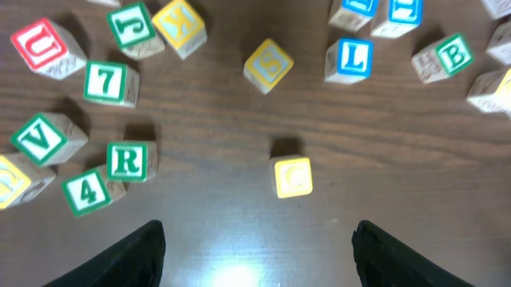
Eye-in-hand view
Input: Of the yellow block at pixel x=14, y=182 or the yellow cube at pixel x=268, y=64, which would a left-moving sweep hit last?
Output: the yellow block
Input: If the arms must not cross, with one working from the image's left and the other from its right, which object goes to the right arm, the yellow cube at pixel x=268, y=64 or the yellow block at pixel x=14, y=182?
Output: the yellow cube
